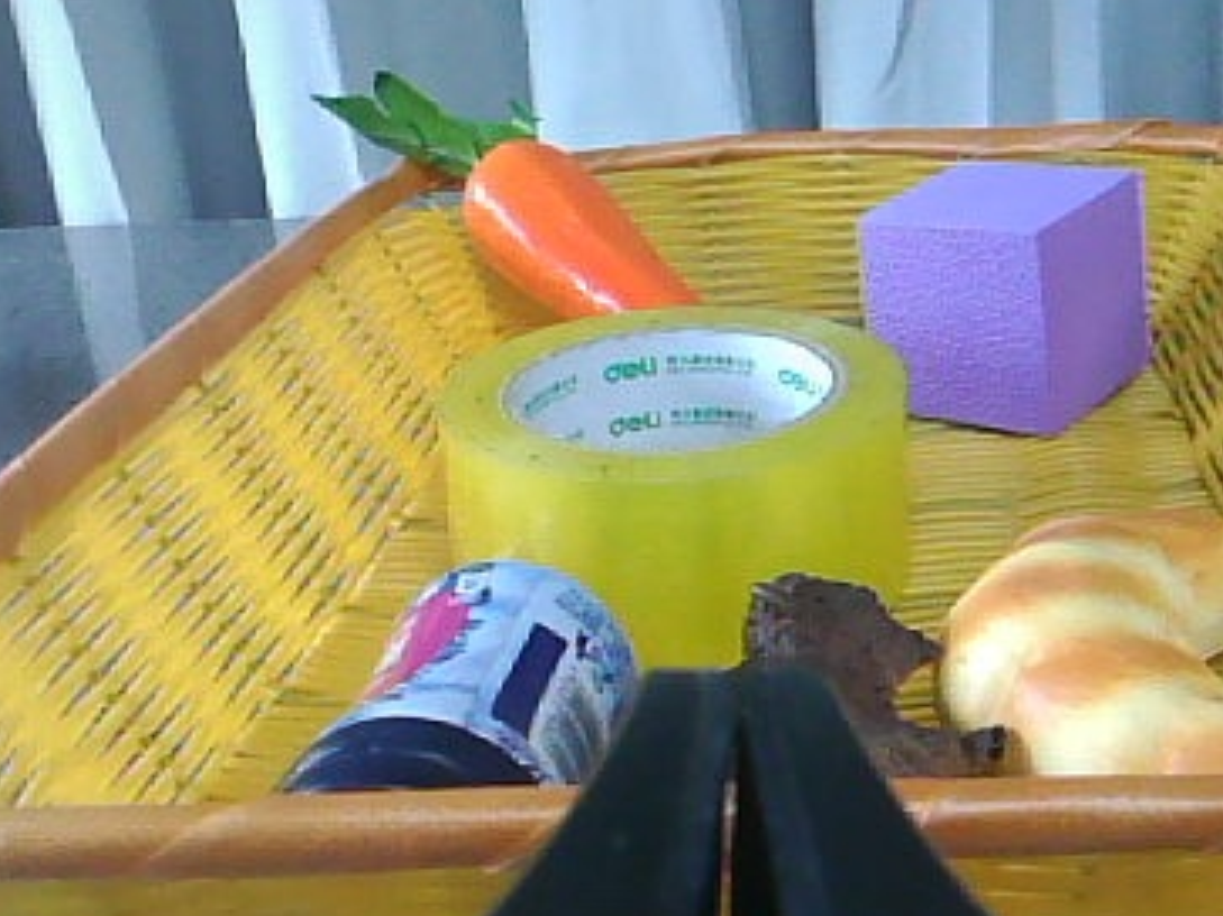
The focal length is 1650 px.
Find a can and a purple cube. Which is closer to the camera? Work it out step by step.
Can: pixel (473, 681), depth ≈ 28.1 cm
Purple cube: pixel (1009, 298), depth ≈ 45.2 cm
Comparison: 28.1 < 45.2
Closer: can
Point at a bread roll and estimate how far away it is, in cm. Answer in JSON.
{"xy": [1116, 648], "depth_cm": 28.0}
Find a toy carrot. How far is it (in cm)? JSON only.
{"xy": [571, 223], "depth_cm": 51.3}
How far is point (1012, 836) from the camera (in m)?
0.196
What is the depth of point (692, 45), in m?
0.744
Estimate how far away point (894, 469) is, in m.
0.372
